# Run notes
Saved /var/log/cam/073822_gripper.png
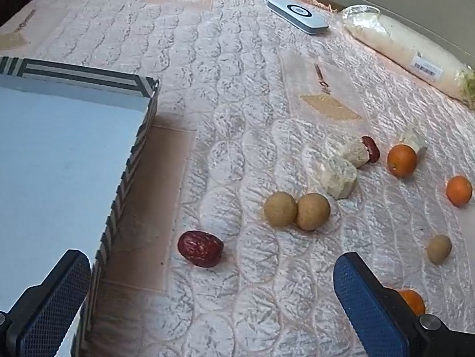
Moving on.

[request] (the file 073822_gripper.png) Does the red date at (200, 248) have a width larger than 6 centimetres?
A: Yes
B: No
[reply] B
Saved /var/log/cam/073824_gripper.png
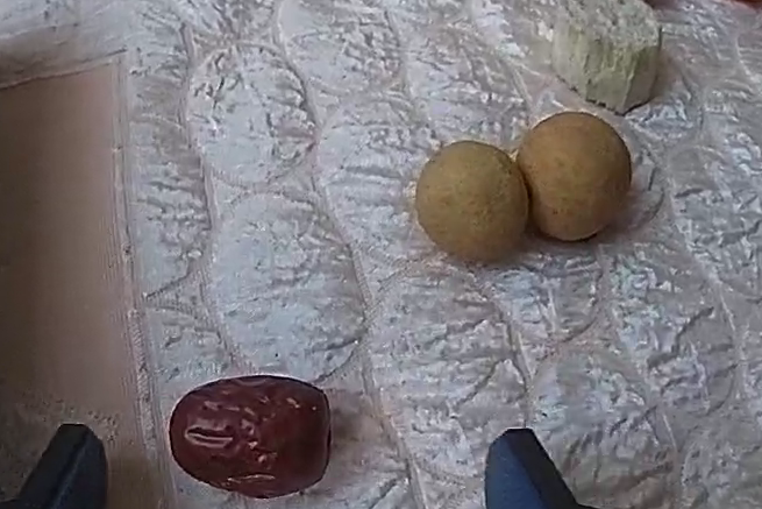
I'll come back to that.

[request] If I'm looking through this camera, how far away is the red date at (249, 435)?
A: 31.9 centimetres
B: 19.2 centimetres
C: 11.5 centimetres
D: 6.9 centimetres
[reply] C
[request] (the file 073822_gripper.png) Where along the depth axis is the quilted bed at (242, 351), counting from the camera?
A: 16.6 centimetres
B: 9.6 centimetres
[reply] A
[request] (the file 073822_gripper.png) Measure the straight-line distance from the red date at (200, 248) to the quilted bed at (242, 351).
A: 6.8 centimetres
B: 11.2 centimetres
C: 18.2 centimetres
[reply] A
